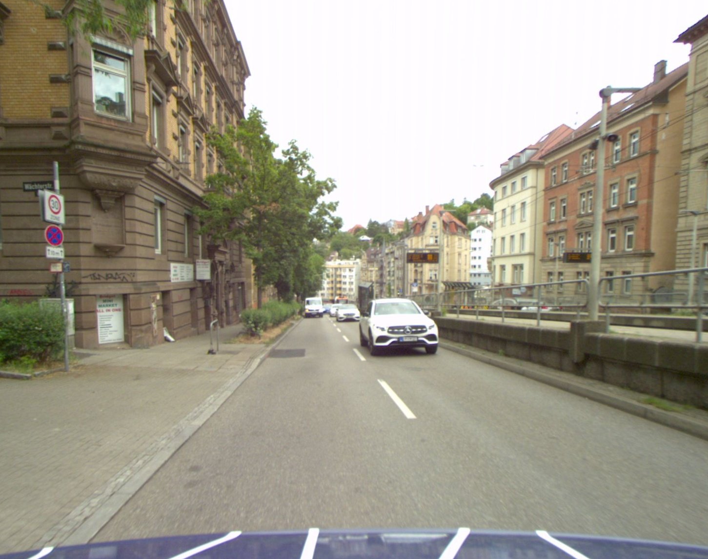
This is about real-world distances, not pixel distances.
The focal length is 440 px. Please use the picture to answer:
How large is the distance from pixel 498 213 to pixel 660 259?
2700 centimetres

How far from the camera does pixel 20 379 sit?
7.51 metres

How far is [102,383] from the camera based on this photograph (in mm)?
8200

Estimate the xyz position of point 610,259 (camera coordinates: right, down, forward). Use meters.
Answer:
(19.99, -1.49, 37.43)

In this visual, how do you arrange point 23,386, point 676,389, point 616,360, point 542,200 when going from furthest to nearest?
point 542,200 > point 23,386 > point 616,360 > point 676,389

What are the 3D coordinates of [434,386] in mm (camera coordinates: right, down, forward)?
(1485, 2072, 8655)

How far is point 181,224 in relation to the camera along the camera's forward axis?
17053 mm

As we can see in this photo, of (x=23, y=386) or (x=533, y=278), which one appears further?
(x=533, y=278)

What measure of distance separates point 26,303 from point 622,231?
38.6 m

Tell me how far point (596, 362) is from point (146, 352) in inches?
444

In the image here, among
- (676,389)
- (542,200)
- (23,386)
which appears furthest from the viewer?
(542,200)

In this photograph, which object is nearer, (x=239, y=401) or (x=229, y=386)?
(x=239, y=401)

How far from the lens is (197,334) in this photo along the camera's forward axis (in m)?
18.6

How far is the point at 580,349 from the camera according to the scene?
7.76 m

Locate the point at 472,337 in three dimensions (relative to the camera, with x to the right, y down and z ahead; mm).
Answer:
(3330, 1702, 13184)

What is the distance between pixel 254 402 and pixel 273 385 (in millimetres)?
1518

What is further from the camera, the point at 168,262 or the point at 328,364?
the point at 168,262

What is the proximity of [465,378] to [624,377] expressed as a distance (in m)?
3.08

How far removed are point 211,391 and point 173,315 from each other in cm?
836

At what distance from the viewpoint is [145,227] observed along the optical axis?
13.6 metres

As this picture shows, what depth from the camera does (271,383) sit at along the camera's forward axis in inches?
364

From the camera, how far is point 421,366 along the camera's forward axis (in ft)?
36.6

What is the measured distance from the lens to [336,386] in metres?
8.74
